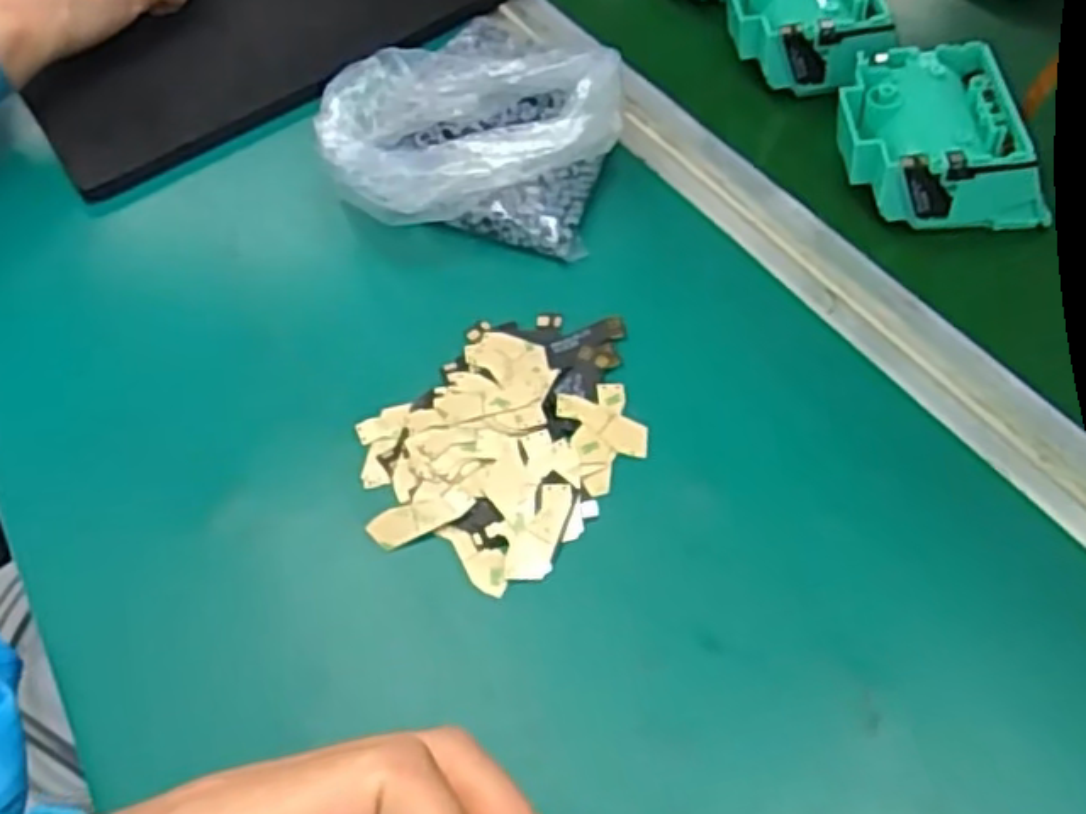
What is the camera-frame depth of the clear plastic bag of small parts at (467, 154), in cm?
43.2
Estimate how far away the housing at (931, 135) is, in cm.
41.4
